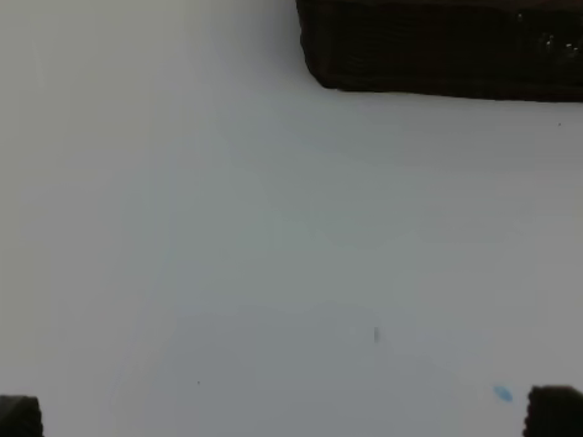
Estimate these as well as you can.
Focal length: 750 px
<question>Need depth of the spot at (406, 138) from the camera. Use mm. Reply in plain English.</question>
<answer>The spot at (406, 138) sits about 516 mm away.</answer>
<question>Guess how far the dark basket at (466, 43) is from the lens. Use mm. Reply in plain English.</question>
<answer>Around 496 mm.</answer>
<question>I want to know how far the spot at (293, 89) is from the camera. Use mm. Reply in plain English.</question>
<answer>It's about 536 mm away.</answer>
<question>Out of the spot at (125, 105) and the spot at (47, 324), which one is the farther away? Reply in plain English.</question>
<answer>The spot at (125, 105).</answer>
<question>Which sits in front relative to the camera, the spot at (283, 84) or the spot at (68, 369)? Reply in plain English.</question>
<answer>The nearer one is the spot at (68, 369).</answer>
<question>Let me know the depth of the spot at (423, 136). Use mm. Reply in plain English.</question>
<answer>519 mm from the camera.</answer>
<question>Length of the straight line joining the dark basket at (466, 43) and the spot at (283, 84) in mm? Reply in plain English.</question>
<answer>Close to 127 mm.</answer>
